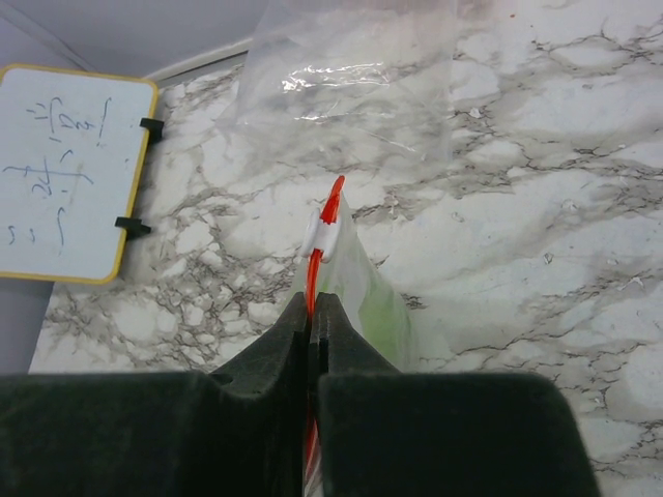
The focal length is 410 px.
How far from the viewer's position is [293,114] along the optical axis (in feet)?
1.573

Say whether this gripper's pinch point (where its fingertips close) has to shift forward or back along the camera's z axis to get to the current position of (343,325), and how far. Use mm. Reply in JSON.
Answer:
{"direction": "back", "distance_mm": 41}

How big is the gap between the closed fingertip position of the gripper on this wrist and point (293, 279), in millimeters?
264

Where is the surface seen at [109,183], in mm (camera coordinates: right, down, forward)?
(-291, -87, 526)

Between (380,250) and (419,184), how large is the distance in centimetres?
7.1

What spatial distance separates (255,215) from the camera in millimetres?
458

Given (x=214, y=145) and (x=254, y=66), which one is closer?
(x=254, y=66)

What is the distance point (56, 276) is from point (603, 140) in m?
0.584

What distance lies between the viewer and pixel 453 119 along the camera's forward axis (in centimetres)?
38.5

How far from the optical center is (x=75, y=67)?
0.646 meters

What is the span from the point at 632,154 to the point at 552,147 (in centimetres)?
5.6

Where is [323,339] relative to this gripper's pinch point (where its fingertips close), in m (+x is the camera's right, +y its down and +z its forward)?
(0.004, 0.003, -0.051)

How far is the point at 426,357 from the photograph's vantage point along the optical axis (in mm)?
331

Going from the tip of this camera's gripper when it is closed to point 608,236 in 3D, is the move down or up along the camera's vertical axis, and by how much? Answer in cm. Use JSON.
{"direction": "up", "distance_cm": 2.9}

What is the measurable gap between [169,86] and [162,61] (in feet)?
0.175

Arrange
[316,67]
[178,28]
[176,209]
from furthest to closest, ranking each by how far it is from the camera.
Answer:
[178,28] → [176,209] → [316,67]

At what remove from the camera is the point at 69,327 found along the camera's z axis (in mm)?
547

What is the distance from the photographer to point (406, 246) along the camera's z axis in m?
0.367

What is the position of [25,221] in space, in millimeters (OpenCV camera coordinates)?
(-382, -36, 499)

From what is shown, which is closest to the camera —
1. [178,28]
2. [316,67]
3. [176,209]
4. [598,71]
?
[598,71]

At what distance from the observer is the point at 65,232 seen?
502mm

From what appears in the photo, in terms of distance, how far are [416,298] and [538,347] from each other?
99 mm

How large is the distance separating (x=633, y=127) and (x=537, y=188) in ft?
0.270

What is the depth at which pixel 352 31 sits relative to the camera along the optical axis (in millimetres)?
476

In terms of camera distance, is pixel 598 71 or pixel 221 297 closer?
pixel 598 71

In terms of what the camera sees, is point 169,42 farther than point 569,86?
Yes

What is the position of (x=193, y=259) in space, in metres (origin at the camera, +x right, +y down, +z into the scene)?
(-0.166, 0.011, 0.481)
